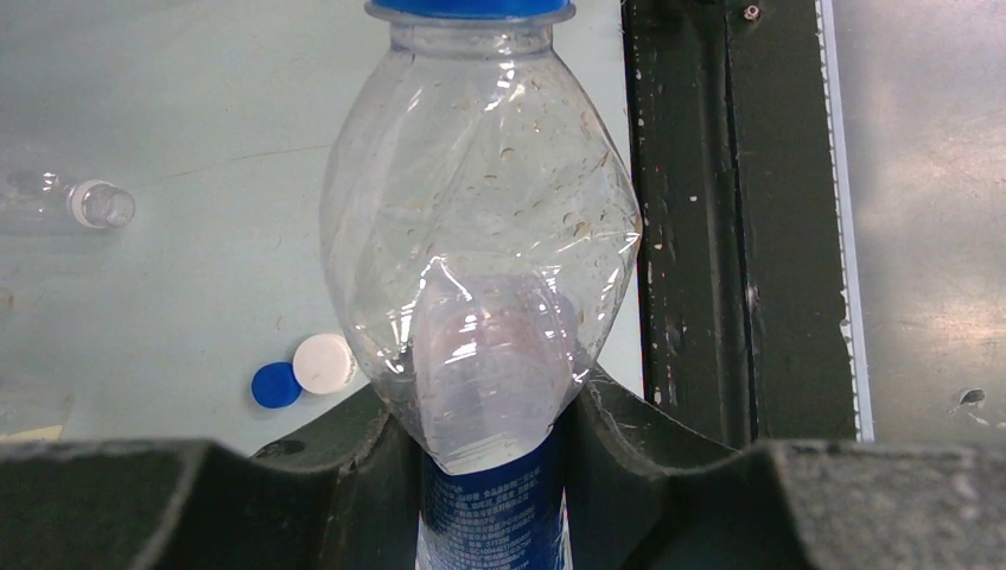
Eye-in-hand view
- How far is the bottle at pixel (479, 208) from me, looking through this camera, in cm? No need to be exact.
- Around 8 cm
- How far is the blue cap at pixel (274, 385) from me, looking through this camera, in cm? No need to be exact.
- Around 33 cm
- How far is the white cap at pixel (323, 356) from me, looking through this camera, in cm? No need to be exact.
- Around 33 cm
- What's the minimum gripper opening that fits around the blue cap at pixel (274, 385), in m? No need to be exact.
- Around 0.03 m
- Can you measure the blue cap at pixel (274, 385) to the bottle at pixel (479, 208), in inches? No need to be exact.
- Around 12 in
